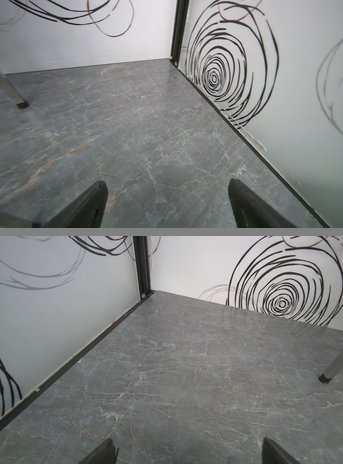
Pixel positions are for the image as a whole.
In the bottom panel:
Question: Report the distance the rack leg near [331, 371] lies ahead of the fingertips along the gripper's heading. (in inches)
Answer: about 6.4 inches

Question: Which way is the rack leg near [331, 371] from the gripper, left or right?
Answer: right

